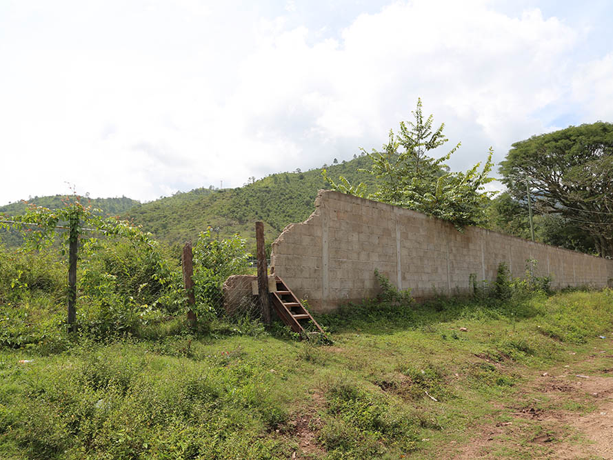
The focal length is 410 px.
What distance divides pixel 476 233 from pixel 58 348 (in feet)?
41.8

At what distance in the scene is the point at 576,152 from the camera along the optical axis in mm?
27776

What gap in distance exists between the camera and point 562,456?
3.75m

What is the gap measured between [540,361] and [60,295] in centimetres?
860

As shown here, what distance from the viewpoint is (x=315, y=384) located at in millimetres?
4710

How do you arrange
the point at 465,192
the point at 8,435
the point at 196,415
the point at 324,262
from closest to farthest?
the point at 8,435, the point at 196,415, the point at 324,262, the point at 465,192

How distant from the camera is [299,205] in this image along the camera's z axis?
212 ft

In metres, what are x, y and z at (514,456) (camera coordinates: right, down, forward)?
(1.98, 2.16, 3.85)

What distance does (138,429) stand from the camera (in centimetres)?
322

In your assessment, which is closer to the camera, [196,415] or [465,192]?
[196,415]

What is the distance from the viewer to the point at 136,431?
321cm

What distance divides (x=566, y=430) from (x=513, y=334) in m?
4.65

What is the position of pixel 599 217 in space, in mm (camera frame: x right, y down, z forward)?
(21247, -898, 29199)

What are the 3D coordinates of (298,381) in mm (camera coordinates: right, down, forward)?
(-87, 1773, 4747)

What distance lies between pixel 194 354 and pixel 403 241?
709 cm

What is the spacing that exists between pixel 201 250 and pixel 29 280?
9.85ft

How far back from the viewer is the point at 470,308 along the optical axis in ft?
37.0

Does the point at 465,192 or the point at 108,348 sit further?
the point at 465,192

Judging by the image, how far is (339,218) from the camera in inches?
353

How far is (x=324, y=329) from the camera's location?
7180 mm

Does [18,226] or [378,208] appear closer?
[18,226]

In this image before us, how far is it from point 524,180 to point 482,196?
21209 mm

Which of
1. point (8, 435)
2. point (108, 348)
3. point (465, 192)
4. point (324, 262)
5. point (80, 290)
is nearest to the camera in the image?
point (8, 435)
